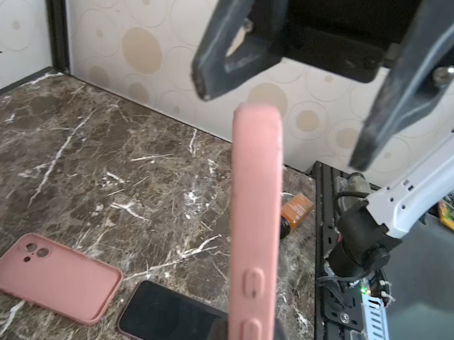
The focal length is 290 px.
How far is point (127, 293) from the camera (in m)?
0.40
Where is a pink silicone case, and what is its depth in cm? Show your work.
Location: (256, 121)
Opposite edges: (230, 246), (278, 247)
Apparent size = √((278 - 230)² + (247 - 246)²) = 48 px
Real size ≈ 1.0 cm
Distance = focal length · real size / apparent size = 290 · 1.0 / 48 = 6.0 cm
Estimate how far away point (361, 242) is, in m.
0.44
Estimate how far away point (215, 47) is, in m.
0.10
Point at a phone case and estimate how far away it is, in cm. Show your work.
Location: (42, 272)
Opposite edges: (3, 255), (110, 301)
Apparent size = √((110 - 3)² + (301 - 255)²) = 116 px
Real size ≈ 15.2 cm
Distance = focal length · real size / apparent size = 290 · 15.2 / 116 = 38.0 cm
